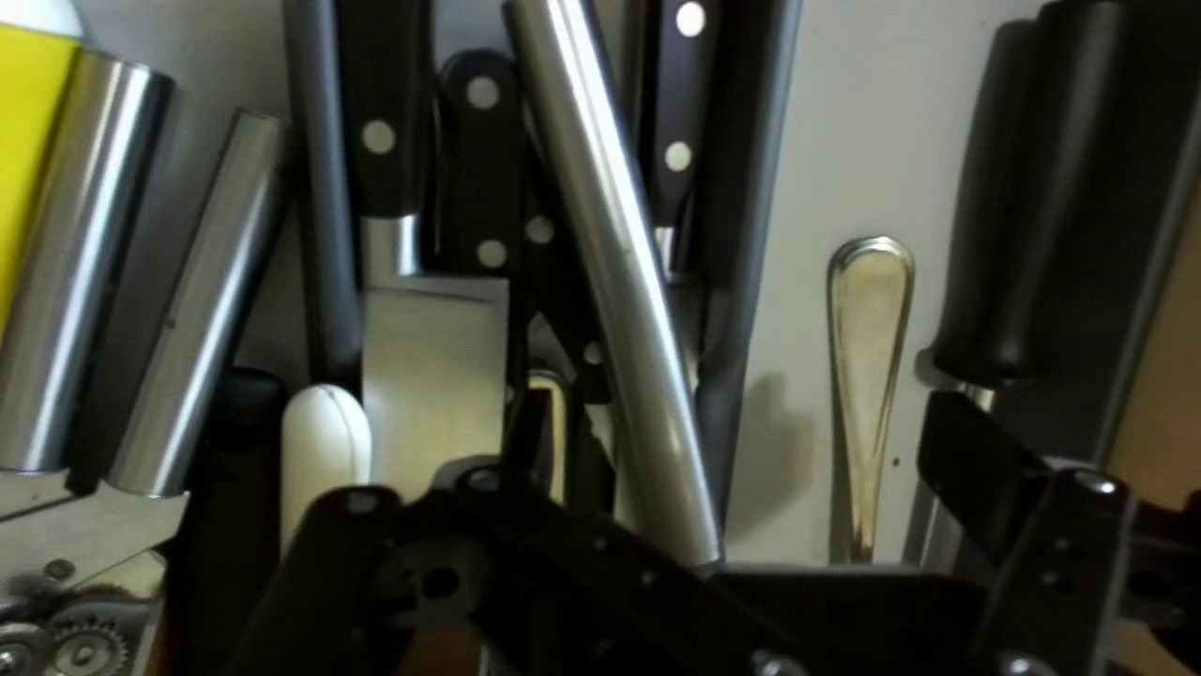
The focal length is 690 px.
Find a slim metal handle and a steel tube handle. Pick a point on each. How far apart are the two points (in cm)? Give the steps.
Slim metal handle: at (872, 320), depth ≈ 22.1 cm
Steel tube handle: at (624, 310), depth ≈ 18.3 cm
Difference in the image plane ≈ 8.0 cm
Depth difference = 22.1 - 18.3 = 3.8 cm
Straight-line distance = √(difference in the image plane² + depth difference²) = √(8.0² + 3.8²) = 8.9 cm
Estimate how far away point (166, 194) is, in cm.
17.8
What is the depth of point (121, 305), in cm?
18.3
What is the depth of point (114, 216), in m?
0.161
